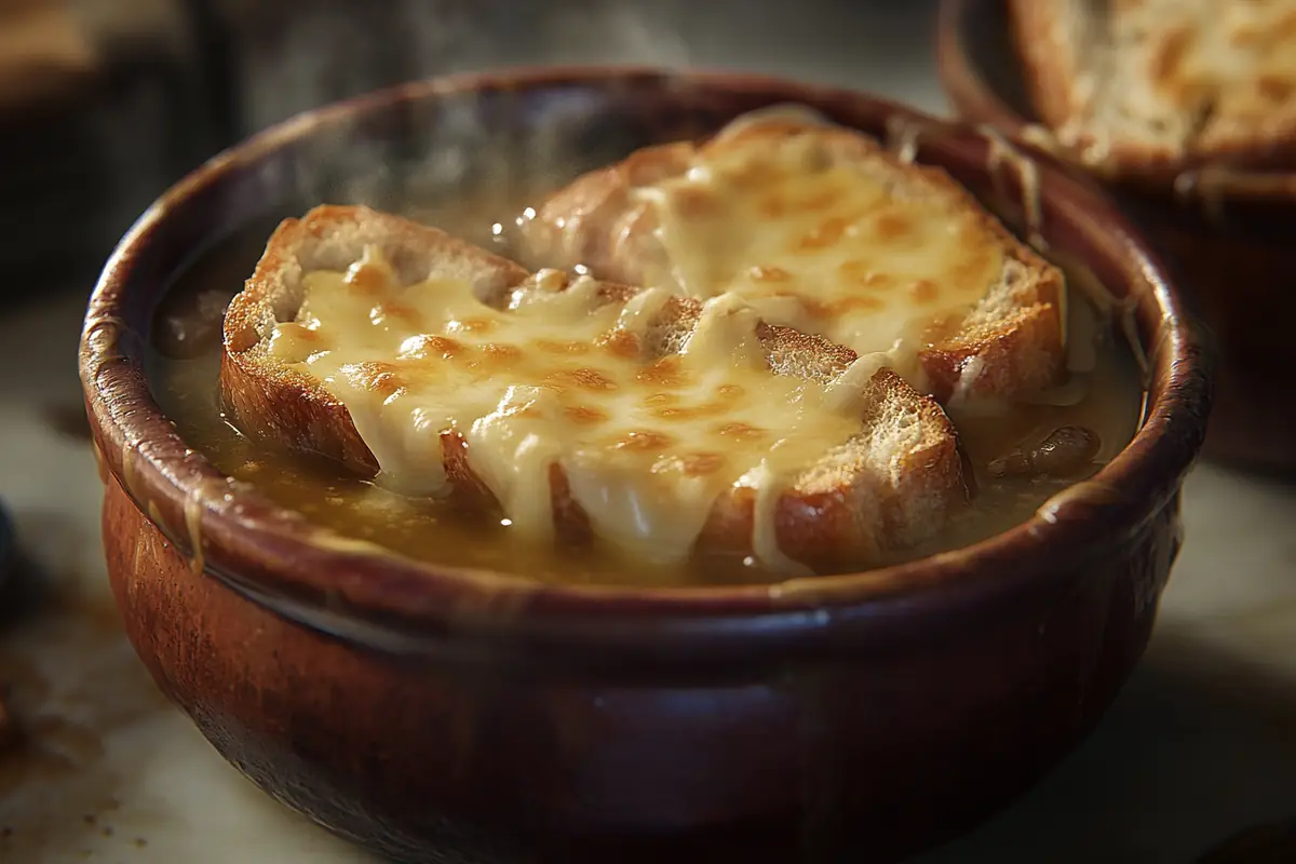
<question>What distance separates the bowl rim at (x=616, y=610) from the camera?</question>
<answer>approx. 9 inches</answer>
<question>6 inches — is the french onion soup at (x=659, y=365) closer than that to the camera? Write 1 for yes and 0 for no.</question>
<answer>0</answer>
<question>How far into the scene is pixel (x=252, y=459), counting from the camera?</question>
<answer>approx. 10 inches</answer>
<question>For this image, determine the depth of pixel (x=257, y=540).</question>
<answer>approx. 9 inches</answer>
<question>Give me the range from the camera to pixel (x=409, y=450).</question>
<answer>approx. 10 inches</answer>
